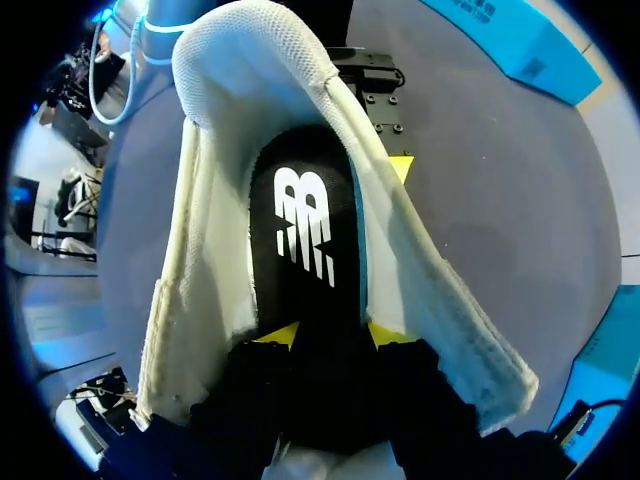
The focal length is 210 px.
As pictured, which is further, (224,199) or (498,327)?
(498,327)

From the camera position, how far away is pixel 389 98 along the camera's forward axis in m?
0.099

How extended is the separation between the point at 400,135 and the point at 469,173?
7.8cm

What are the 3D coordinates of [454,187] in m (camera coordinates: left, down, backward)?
(-0.090, -0.044, -0.135)

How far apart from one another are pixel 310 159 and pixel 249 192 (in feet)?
0.124

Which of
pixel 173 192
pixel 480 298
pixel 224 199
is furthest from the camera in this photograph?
pixel 173 192

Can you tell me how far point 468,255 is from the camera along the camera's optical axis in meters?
0.130

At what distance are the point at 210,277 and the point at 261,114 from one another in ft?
0.239

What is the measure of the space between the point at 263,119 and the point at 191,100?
0.041 m

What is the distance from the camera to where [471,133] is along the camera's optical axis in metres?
0.137

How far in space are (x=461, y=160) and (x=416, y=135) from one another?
0.136 feet

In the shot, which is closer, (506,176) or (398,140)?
(398,140)

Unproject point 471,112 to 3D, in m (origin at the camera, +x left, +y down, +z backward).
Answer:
(-0.130, -0.127, -0.138)

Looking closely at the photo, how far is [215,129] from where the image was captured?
6.1cm

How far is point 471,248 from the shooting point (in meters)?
0.131

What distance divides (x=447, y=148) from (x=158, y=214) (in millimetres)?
264

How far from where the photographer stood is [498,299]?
0.126 metres

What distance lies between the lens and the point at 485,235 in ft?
0.428

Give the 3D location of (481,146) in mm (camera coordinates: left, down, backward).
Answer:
(-128, -87, -135)

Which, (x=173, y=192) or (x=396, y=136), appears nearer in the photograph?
(x=396, y=136)

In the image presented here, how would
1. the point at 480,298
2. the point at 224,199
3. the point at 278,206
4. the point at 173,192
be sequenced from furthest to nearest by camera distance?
the point at 173,192 > the point at 480,298 > the point at 278,206 > the point at 224,199

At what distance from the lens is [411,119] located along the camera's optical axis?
0.140 meters

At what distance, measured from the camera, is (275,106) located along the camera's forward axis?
74 mm
